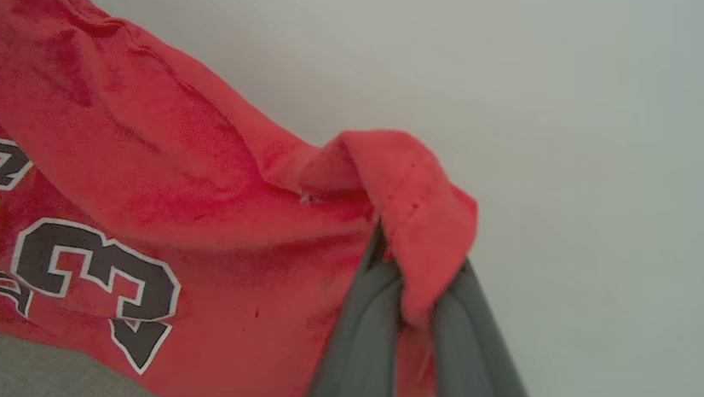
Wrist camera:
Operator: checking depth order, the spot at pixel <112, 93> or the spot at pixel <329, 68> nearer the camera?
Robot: the spot at pixel <112, 93>
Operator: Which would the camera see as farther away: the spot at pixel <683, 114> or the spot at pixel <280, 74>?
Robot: the spot at pixel <280, 74>
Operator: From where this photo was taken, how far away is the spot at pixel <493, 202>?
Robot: 28.6 cm
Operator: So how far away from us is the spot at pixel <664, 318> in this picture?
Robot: 28.3 cm
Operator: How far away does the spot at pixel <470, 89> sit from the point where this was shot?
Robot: 24.7 cm
